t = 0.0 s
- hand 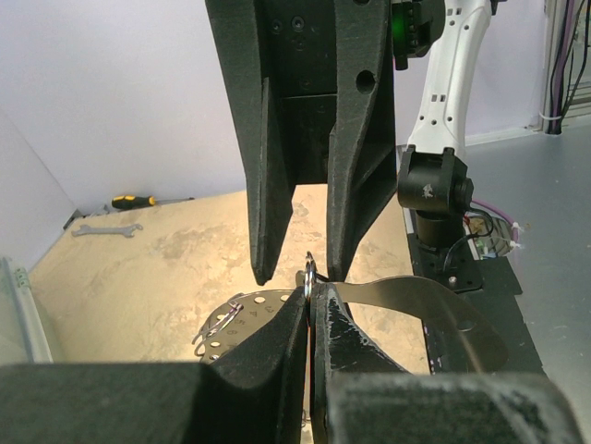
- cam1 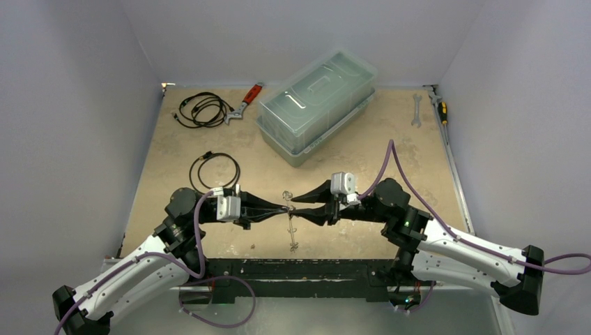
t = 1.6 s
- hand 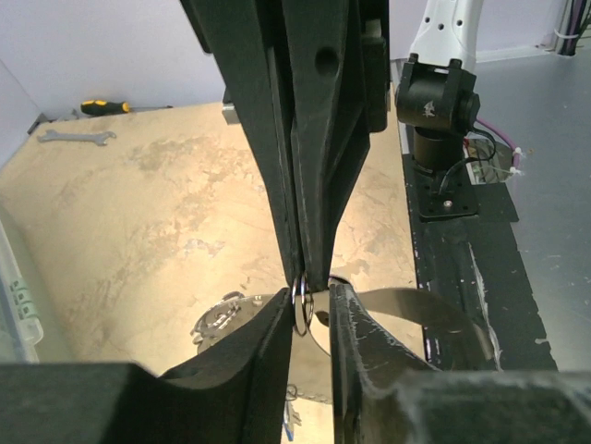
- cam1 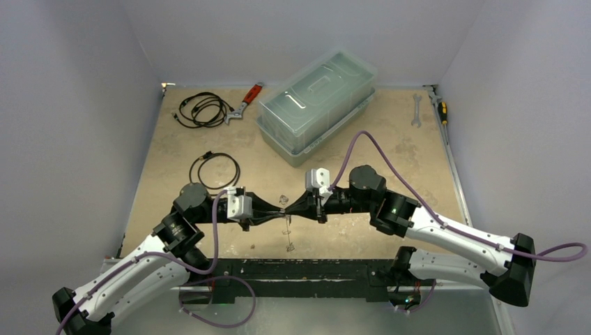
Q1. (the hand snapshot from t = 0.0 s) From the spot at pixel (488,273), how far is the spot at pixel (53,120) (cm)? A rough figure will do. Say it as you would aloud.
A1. eighty-six centimetres

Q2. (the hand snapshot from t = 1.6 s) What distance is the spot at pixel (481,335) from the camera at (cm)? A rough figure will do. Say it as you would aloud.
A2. thirty-six centimetres

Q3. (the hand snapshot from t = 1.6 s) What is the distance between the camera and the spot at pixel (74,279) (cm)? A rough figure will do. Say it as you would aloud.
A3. fifty-four centimetres

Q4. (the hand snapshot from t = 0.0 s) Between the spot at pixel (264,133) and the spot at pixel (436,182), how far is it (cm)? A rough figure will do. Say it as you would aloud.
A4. thirty-three centimetres

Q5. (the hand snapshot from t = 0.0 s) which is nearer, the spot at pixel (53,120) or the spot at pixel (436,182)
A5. the spot at pixel (436,182)

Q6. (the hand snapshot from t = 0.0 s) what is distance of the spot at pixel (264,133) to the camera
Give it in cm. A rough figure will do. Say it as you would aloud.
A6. sixteen centimetres

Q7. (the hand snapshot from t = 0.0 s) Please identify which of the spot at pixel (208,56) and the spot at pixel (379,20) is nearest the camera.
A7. the spot at pixel (379,20)

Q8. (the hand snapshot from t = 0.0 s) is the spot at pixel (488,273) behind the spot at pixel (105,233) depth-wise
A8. no

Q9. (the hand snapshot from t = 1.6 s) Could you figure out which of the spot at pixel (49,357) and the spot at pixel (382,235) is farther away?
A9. the spot at pixel (382,235)

